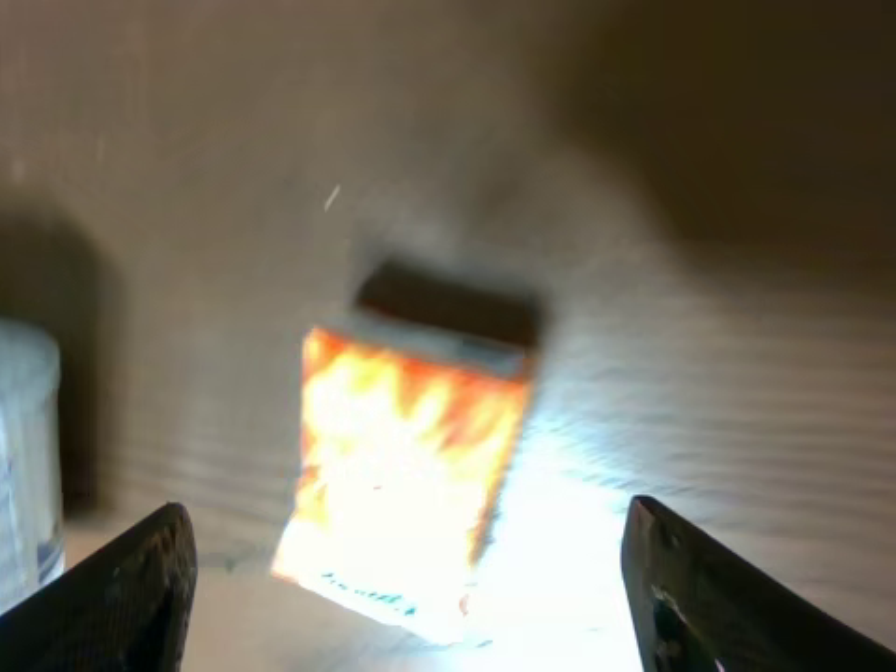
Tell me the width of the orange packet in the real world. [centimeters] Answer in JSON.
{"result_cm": 4.5}

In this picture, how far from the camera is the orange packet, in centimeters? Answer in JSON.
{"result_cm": 13.4}

